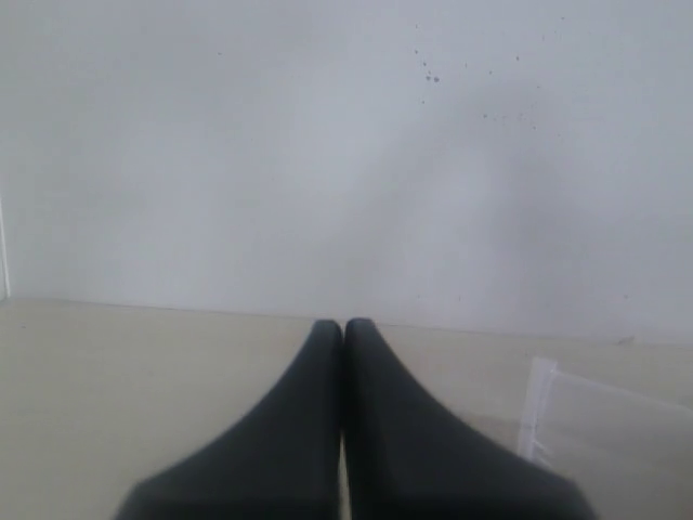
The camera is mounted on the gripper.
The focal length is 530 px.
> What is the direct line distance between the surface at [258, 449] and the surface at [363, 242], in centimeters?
The 3D distance between the surface at [258, 449] and the surface at [363, 242] comes to 55 centimetres.
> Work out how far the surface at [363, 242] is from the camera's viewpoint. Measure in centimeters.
The distance between the camera and the surface at [363, 242] comes out to 61 centimetres.
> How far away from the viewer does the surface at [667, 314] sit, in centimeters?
In this image, the depth of the surface at [667, 314] is roughly 62 centimetres.
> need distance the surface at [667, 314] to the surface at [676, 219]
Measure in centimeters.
A string stretched from the surface at [667, 314] to the surface at [676, 219] would measure 12 centimetres.
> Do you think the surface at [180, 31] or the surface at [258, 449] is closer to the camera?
Comparing how far the surface at [180, 31] and the surface at [258, 449] are from the camera, the nearer is the surface at [258, 449].
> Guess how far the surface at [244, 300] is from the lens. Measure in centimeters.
From where the picture was taken, the surface at [244, 300] is about 65 centimetres away.
